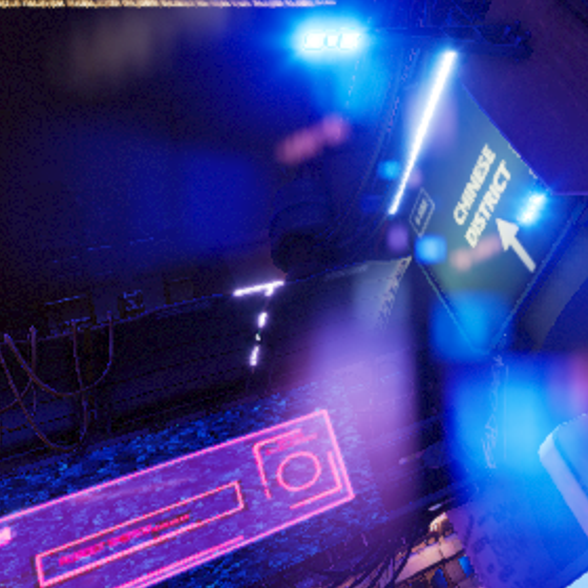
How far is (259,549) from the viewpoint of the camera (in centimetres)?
1884

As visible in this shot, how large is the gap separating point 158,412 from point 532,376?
10.2 metres

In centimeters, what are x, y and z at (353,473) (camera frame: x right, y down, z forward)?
(187, 501, 2008)

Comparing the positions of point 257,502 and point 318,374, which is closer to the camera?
point 257,502

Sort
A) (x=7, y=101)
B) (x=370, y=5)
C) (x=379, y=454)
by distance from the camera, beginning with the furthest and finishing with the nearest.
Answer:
(x=7, y=101) > (x=370, y=5) > (x=379, y=454)

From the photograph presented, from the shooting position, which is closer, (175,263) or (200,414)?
(200,414)

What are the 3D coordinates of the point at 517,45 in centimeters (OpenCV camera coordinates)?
(309, -345, 858)

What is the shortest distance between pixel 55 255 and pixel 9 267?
208 inches

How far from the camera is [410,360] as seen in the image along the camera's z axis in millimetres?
22259

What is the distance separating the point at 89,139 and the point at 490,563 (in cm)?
7104

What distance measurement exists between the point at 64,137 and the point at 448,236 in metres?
69.4

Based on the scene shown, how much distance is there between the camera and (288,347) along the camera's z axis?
66.0 feet

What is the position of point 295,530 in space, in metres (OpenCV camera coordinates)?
(0.21, 6.16, 19.20)

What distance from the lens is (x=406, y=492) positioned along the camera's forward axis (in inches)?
829

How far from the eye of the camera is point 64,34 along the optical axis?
248 ft

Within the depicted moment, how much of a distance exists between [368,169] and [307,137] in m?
39.3

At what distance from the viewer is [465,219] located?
18293mm

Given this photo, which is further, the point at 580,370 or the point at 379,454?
the point at 379,454

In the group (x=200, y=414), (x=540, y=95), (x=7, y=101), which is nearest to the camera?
(x=540, y=95)

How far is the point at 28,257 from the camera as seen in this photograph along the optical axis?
247 ft

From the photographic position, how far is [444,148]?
60.5ft

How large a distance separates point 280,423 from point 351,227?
10.1 m

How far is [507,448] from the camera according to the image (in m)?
20.0
